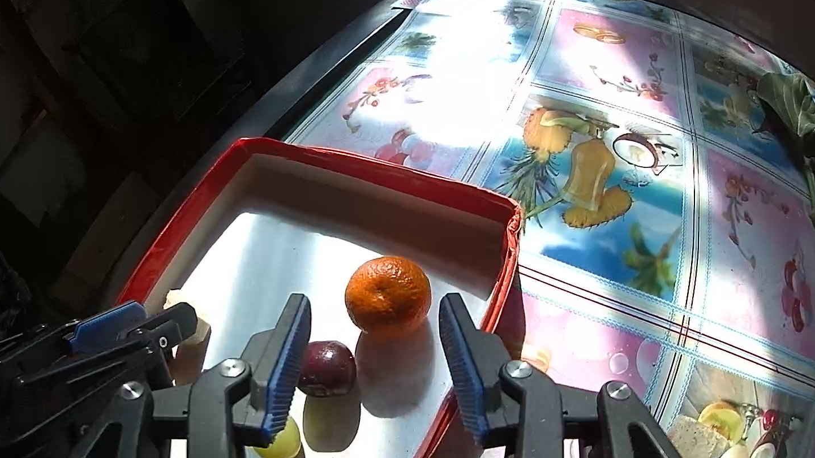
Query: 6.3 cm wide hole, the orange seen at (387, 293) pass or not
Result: Yes
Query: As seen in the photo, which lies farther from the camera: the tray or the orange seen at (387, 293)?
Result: The tray
